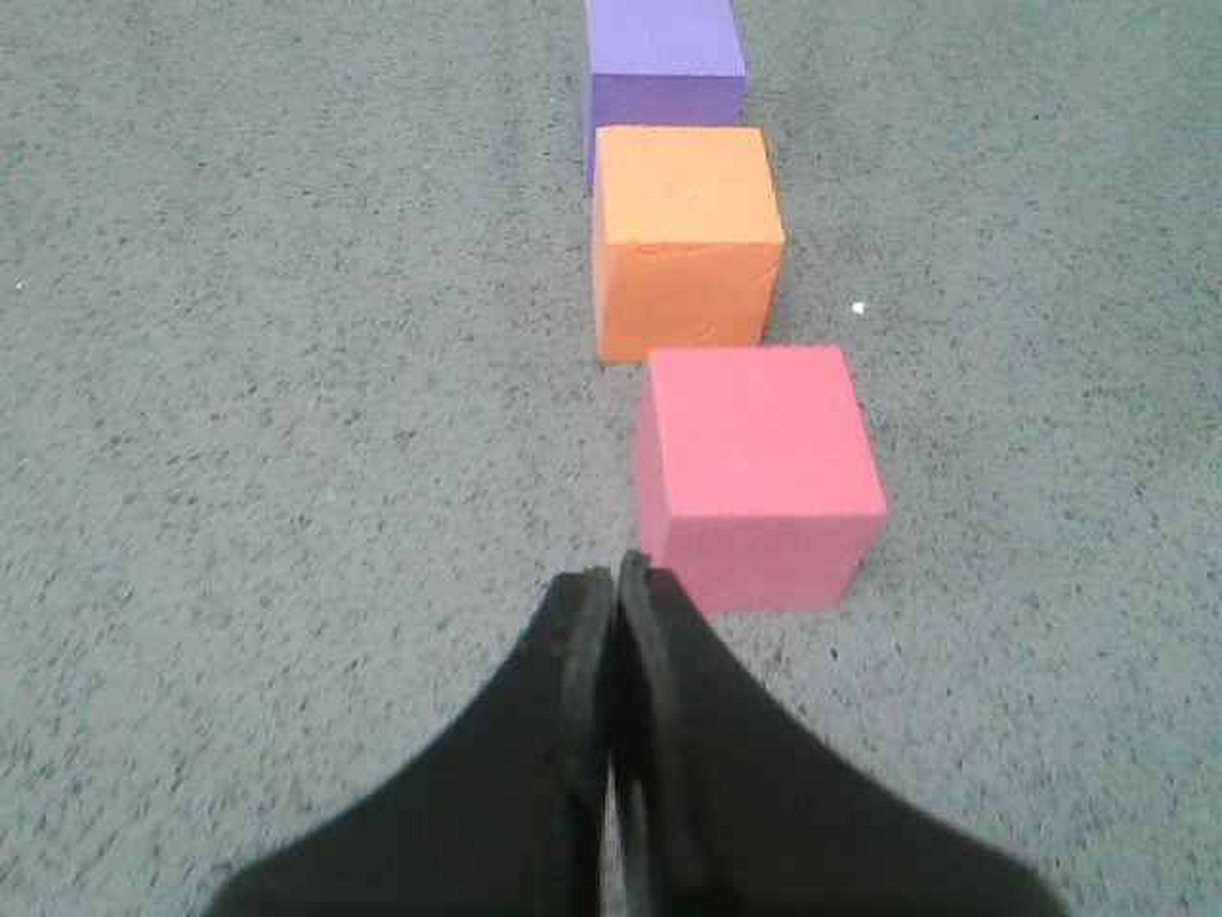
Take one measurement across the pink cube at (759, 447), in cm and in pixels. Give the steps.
True size: about 8.0 cm
Opposite edges: (758, 348), (763, 608)
Size in the image = sqrt((763 - 758)^2 + (608 - 348)^2) = 260 px
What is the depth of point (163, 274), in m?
0.369
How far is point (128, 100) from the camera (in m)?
0.430
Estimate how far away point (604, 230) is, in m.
0.314
